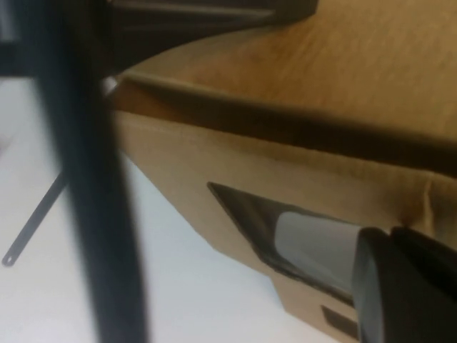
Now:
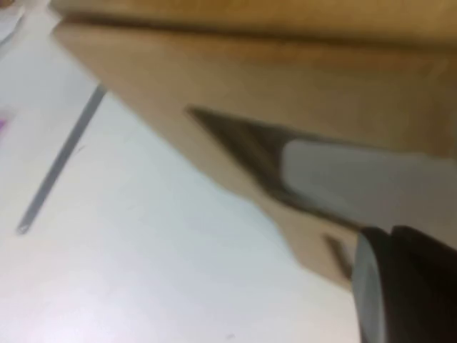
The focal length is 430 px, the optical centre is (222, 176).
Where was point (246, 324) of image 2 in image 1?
out of view
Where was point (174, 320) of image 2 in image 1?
out of view
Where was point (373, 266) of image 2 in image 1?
on the gripper
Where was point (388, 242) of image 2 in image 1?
on the gripper
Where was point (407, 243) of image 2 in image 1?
on the gripper
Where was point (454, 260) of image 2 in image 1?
on the gripper
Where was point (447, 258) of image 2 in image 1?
on the gripper
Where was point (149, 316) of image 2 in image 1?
out of view
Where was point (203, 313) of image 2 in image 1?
out of view
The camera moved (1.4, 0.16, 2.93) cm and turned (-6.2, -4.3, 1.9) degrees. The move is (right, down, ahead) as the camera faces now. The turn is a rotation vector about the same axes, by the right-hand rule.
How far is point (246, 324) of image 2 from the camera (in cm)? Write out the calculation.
Match in image 1: out of view, so can't triangulate
Depth ≈ 34.3 cm
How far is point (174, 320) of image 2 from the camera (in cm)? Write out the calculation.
Match in image 1: out of view, so can't triangulate
Depth ≈ 37.1 cm
